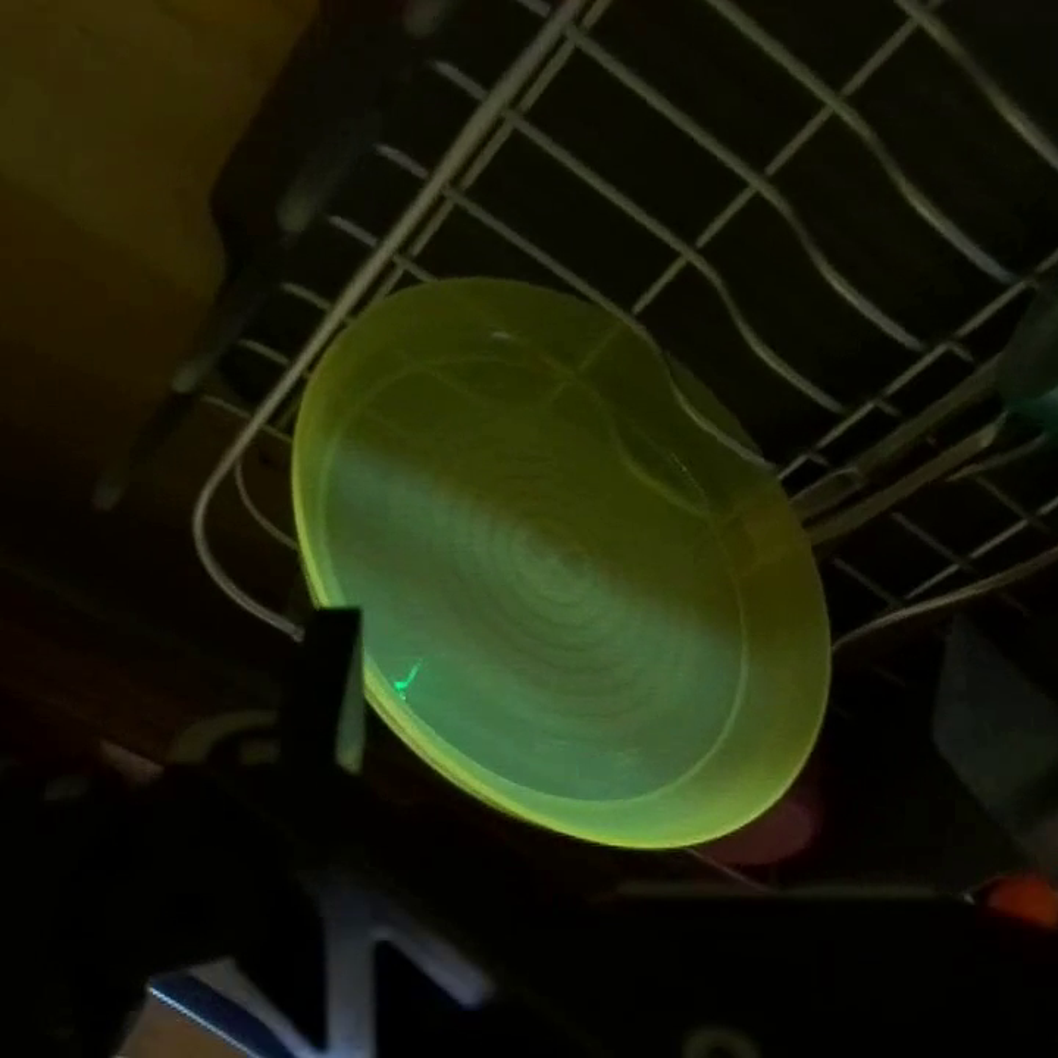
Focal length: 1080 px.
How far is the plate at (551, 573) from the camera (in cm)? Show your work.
True size ≈ 18.1 cm
Edge pixels: (333, 345), (781, 794)
Apparent size = √((781 − 333)² + (794 − 345)²) = 634 px
Distance from the camera = focal length × true size / apparent size = 1080 × 18.1 / 634 = 30.8 cm
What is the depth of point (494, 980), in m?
0.078
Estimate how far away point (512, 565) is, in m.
0.323
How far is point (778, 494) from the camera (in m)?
0.366
